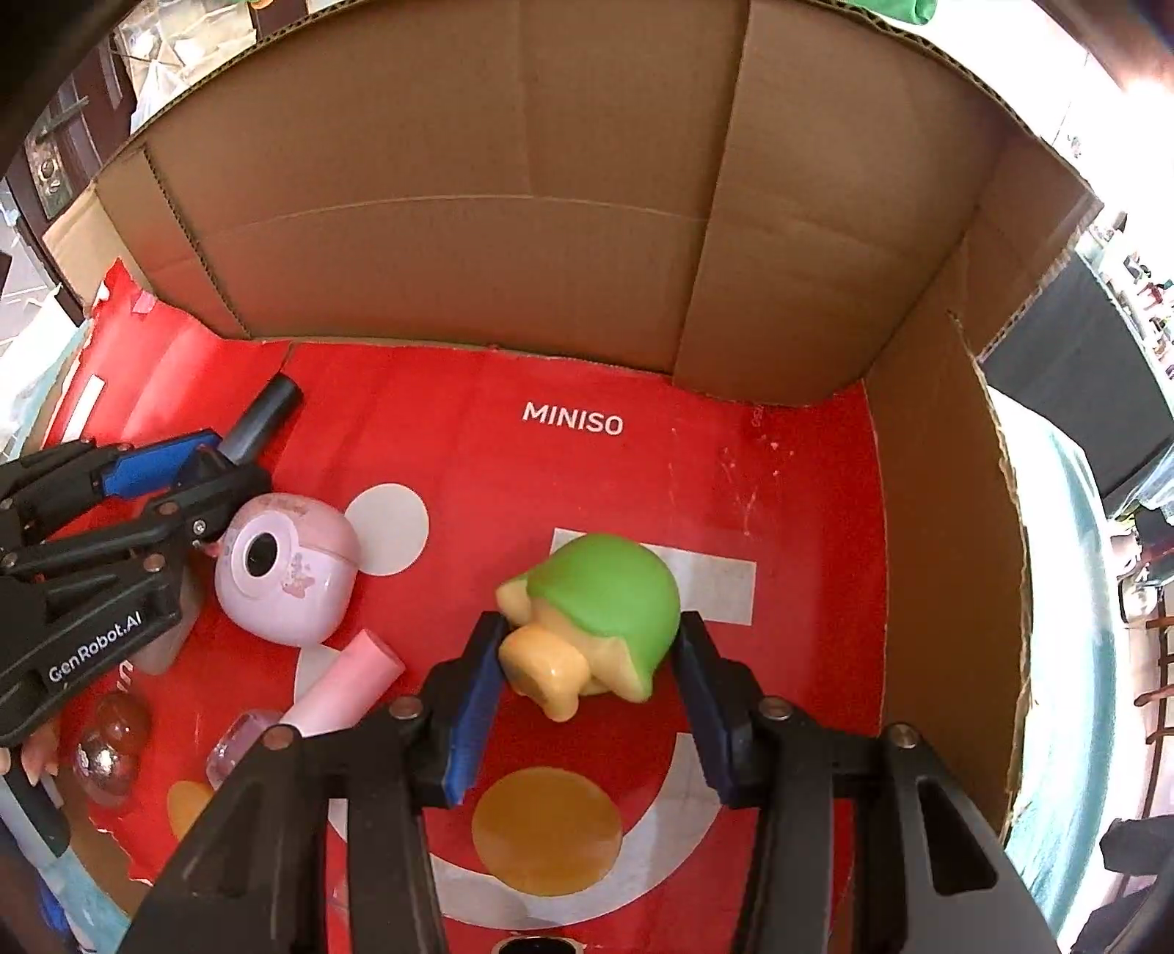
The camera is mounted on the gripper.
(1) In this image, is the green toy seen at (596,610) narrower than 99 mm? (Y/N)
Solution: Y
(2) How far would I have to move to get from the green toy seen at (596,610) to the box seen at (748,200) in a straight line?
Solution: around 106 mm
